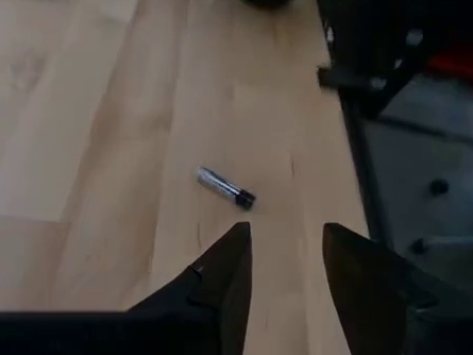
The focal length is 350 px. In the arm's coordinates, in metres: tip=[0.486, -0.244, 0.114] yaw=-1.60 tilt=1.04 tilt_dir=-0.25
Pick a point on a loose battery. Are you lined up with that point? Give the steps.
Loose battery: at (224, 187)
Where the gripper would land if lowered vertically: (210, 320)
Error right in the image ≈ 0.002 m
Error up in the image ≈ 0.082 m
Image right, in the arm's axes = (cos(yaw), sin(yaw)) = (cos(-1.60), sin(-1.60)) = (-0.029, -1.000)
Image up, in the arm's axes = (-sin(yaw), cos(yaw)) = (1.000, -0.029)
Move = error right · image right + error up · image up = 0.002 · (-0.029, -1.000) + 0.082 · (1.000, -0.029) = (0.082, -0.004) m
New position = tip + move = (0.486, -0.244) + (0.082, -0.004) = (0.568, -0.248) m
Distance to move = √(0.082² + (-0.004)²) = 0.082 m
Lined up (within 0.02 m)? 0.082 ≥ 0.02, so no
